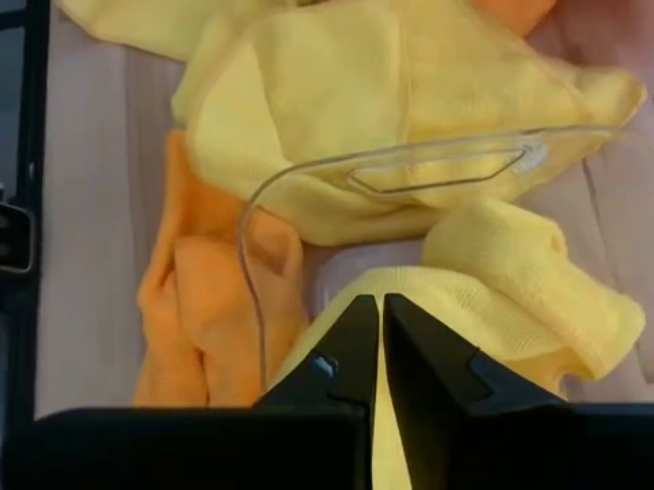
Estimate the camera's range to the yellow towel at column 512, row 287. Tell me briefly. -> Maybe 166mm.
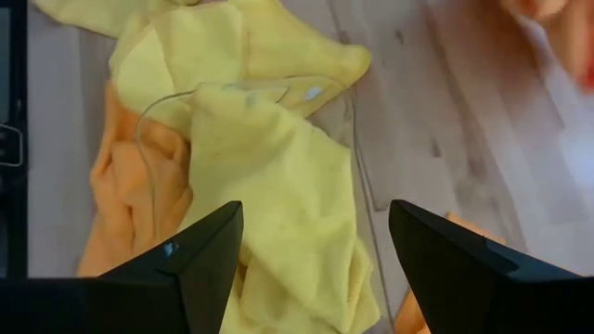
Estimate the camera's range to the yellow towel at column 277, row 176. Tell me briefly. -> Maybe 216mm.
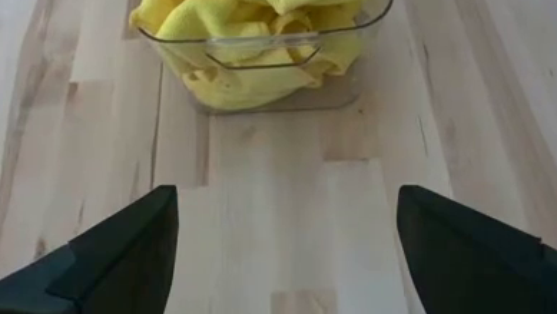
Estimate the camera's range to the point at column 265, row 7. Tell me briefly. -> Maybe 305mm.
